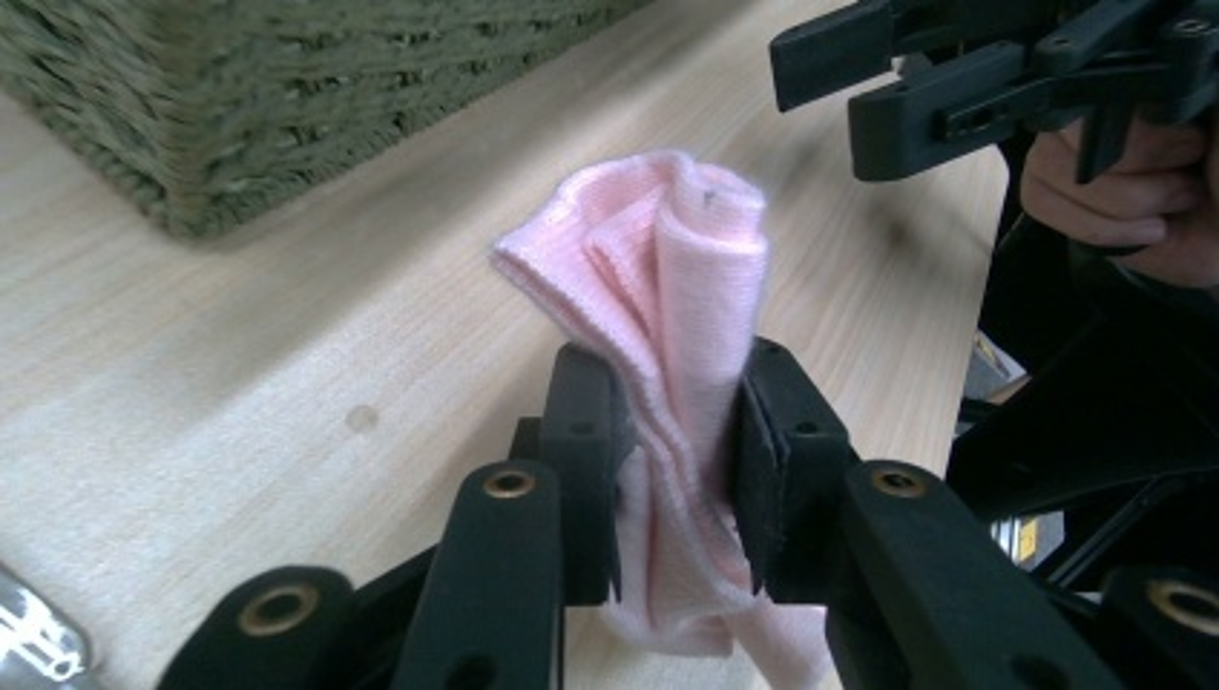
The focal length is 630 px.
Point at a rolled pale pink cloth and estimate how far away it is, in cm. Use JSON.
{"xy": [677, 271], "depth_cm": 8.2}
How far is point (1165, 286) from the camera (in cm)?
26.9
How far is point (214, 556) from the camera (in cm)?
10.8
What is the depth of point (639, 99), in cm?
22.4
